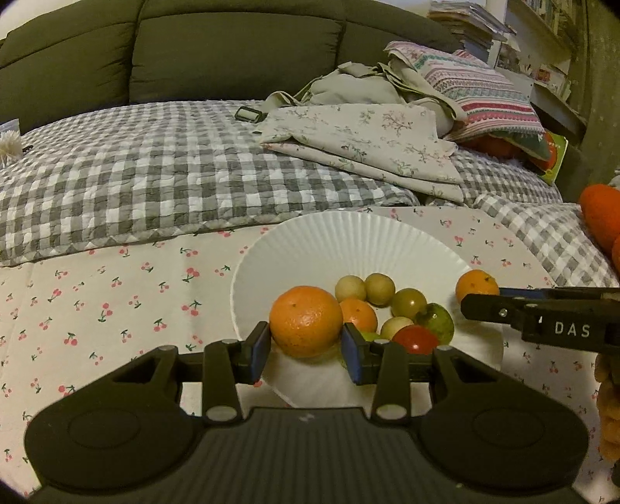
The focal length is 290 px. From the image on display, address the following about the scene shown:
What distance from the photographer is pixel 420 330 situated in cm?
17.4

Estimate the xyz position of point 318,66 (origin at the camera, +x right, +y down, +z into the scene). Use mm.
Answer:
(33, -529, 658)

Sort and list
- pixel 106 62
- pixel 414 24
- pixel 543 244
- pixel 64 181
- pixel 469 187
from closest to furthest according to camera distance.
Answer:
1. pixel 64 181
2. pixel 543 244
3. pixel 469 187
4. pixel 106 62
5. pixel 414 24

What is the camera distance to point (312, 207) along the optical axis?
1.037ft

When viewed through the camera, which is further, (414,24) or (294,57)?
(414,24)

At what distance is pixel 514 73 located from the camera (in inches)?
35.10

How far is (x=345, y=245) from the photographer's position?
10.56 inches

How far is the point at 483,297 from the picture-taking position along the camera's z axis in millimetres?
162

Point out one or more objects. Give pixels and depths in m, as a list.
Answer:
- white fluted plate (348,240): 0.270 m
- cherry-print cloth (116,295): 0.215 m
- checked quilt (136,175): 0.272 m

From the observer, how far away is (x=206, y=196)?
0.948 ft

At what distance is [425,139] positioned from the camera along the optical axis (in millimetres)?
447

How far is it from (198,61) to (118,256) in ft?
2.012

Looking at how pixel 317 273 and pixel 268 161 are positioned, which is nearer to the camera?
pixel 317 273

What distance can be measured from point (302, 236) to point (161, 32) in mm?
758

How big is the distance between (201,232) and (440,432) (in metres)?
0.279

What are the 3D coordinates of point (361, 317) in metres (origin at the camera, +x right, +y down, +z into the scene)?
(0.039, 0.041, 0.201)

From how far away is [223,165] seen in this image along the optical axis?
312mm

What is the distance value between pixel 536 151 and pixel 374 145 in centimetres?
48.3
